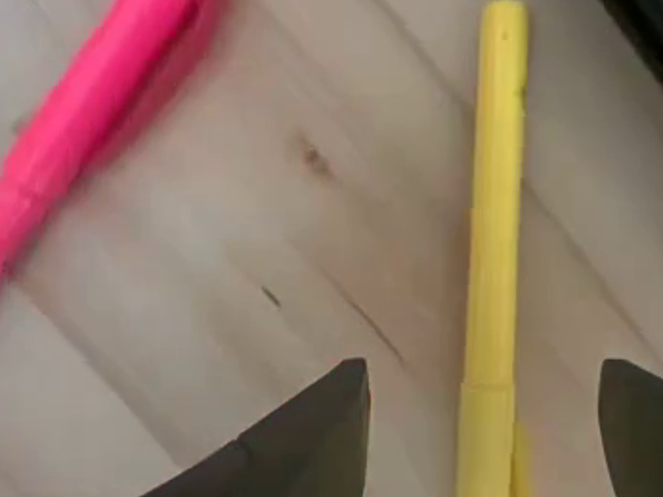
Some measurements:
is the camera less than 60 mm away from the yellow marker near <490, 278>
No
is the camera less than 300 mm away from the spot at <42, 308>
Yes
is the camera less than 300 mm away from the pink marker near <37, 182>
Yes
is the camera less than 90 mm away from the spot at <299, 195>
No
is the camera less than 300 mm away from the spot at <274, 213>
Yes
is the camera less than 200 mm away from the spot at <604, 348>
Yes
Estimate how far from the lens the spot at <365, 388> is. Use mm. Leave out the unit.
95
What depth does the camera see the spot at <377, 58> at (mm)? Leave out the unit.
125
